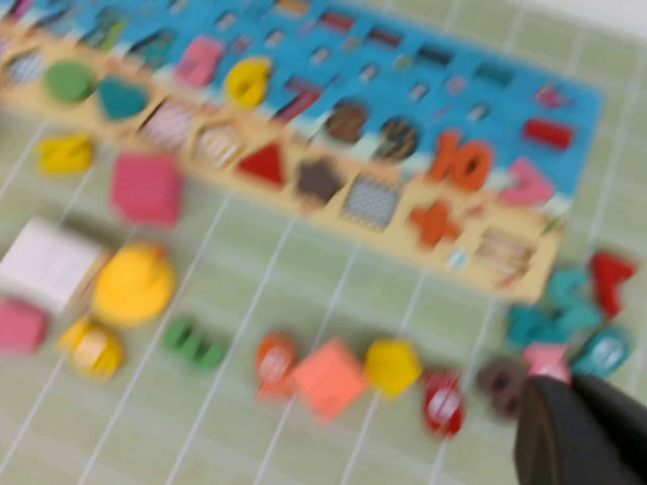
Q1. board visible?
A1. Yes.

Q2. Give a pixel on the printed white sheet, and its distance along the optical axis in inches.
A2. The camera can't see the printed white sheet from here.

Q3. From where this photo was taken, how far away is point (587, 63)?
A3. The depth is 19.0 inches.

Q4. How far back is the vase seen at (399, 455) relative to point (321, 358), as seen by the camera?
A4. I can't spot any vase.

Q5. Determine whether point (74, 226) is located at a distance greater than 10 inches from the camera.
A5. Yes.

